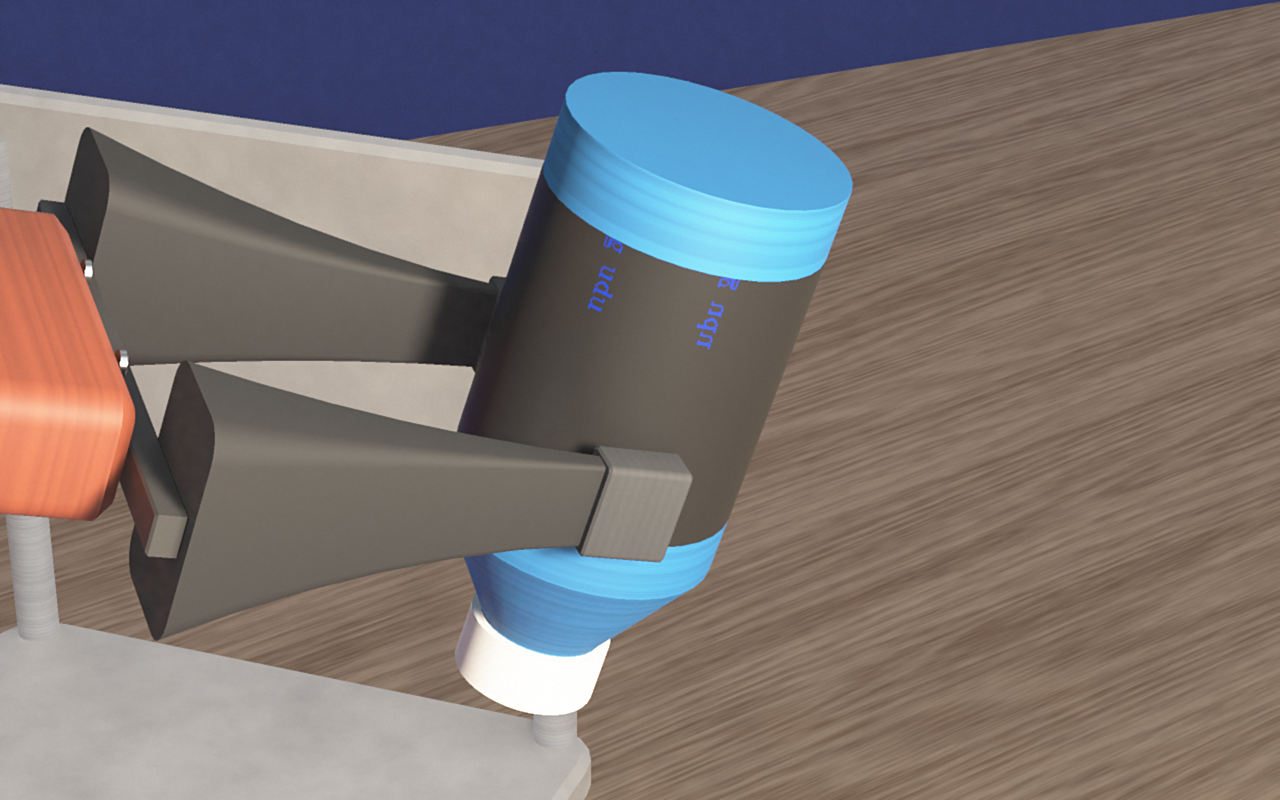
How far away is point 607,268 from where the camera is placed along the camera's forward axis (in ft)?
1.74

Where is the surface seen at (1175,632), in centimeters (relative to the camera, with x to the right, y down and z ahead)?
(53.4, 23.2, 285.4)

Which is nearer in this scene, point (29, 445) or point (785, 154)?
point (29, 445)

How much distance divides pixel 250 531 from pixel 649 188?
0.10 m

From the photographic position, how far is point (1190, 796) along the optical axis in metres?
2.60

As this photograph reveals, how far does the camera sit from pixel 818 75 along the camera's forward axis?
4317mm

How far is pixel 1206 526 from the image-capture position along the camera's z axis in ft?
10.01

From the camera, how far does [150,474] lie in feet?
1.60

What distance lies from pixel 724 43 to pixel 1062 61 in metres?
0.54

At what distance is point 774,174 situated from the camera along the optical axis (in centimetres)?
54.1

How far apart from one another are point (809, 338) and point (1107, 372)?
0.36 m

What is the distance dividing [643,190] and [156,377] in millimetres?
1342

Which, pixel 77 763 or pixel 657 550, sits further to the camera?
pixel 77 763

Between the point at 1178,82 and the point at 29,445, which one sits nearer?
the point at 29,445

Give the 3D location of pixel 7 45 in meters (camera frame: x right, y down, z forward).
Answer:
(-0.832, -0.466, 3.763)

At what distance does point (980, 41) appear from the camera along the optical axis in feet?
14.50

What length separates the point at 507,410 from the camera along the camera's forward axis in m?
0.55

